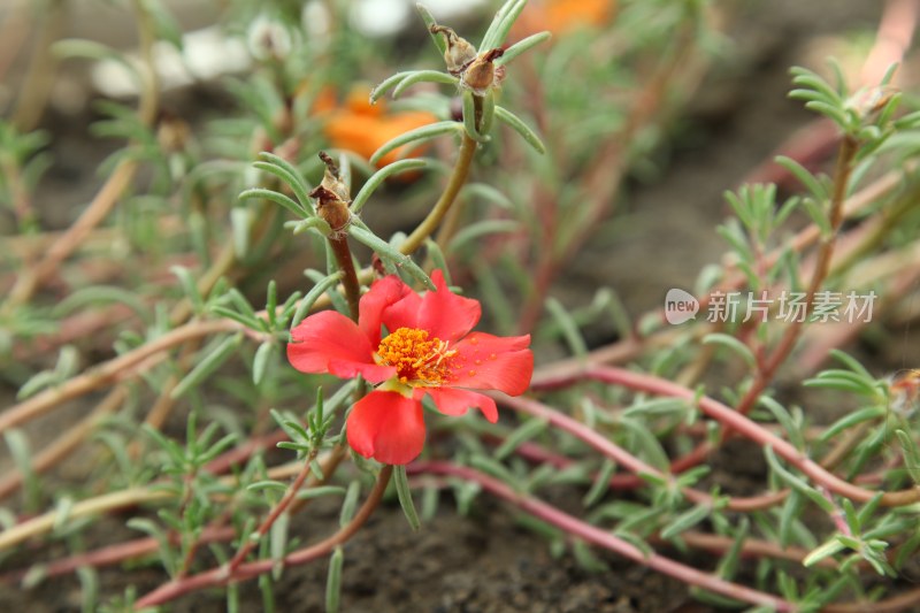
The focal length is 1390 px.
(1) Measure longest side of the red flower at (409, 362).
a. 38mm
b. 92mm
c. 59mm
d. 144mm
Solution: a
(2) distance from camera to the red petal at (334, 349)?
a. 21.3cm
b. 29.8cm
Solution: a
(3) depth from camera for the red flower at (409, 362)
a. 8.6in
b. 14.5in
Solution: a
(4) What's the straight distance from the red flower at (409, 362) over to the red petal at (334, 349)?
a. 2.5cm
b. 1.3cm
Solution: b
